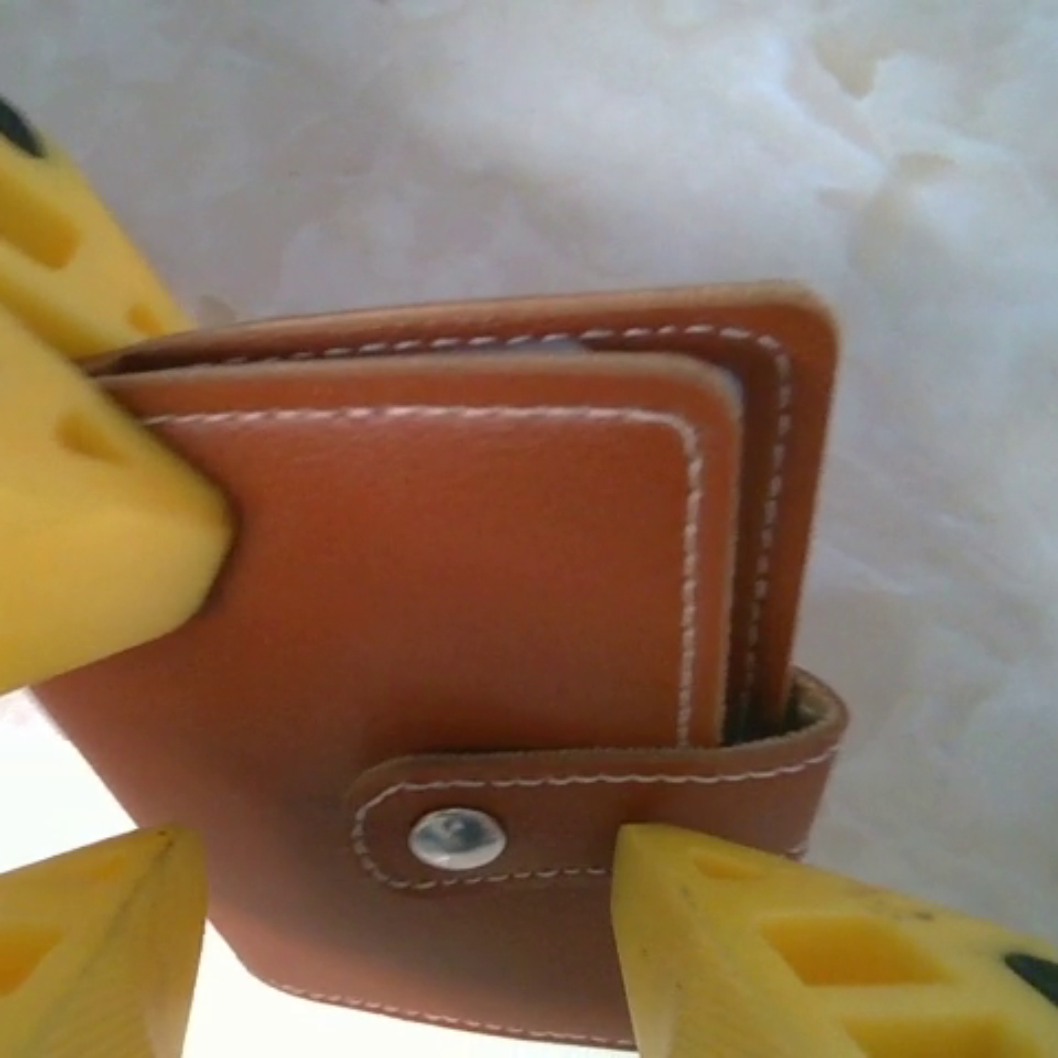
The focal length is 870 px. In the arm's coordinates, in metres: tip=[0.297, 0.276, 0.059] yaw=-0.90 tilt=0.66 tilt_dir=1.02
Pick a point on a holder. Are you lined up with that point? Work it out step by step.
Holder: at (450, 596)
Going straight down, the gripper lands at: (411, 866)
Offset right in the picture: about 0.010 m
Offset up in the picture: about 0.027 m
Picture right, in the arm's axes = (cos(yaw), sin(yaw)) = (cos(-0.90), sin(-0.90)) = (0.622, -0.783)
Picture up, in the arm's axes = (-sin(yaw), cos(yaw)) = (0.783, 0.622)
Move = offset right * picture right + offset up * picture up = 0.010 * (0.622, -0.783) + 0.027 * (0.783, 0.622) = (0.027, 0.009) m
Goal = tip + move = (0.297, 0.276) + (0.027, 0.009) = (0.324, 0.285) m
Length of the move = sqrt(0.027^2 + 0.009^2) = 0.028 m
Lined up (within 0.02 m)? 0.028 >= 0.02, so no
